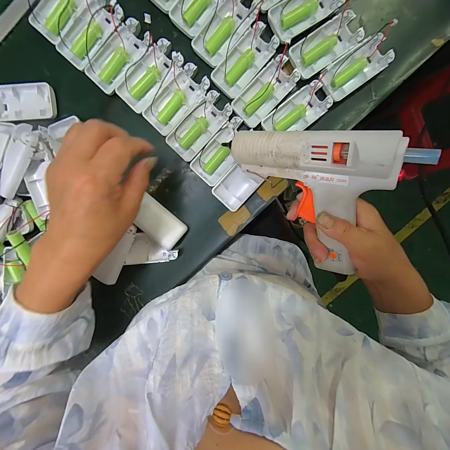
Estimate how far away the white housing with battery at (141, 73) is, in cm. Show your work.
Edges: (167, 40), (128, 105)
Actual size: about 10.1 cm
Apparent size = sqrt((167 - 128)^2 + (105 - 40)^2) = 76 px
Focal length: about 230 px
Distance from the camera = focal length * actual size / apparent size = 230 * 10.1 / 76 = 30.6 cm
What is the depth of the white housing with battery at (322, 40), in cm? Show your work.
Edges: (290, 62), (355, 16)
Actual size: about 10.4 cm
Apparent size = sqrt((355 - 290)^2 + (62 - 16)^2) = 80 px
Distance from the camera = focal length * actual size / apparent size = 230 * 10.4 / 80 = 29.9 cm
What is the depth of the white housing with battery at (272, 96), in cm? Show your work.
Edges: (287, 59), (235, 113)
Actual size: about 10.2 cm
Apparent size = sqrt((287 - 235)^2 + (113 - 59)^2) = 75 px
Distance from the camera = focal length * actual size / apparent size = 230 * 10.2 / 75 = 31.3 cm
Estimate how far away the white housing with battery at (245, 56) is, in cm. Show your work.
Edges: (274, 35), (223, 93)
Actual size: about 10.3 cm
Apparent size = sqrt((274 - 223)^2 + (93 - 35)^2) = 77 px
Distance from the camera = focal length * actual size / apparent size = 230 * 10.3 / 77 = 30.8 cm
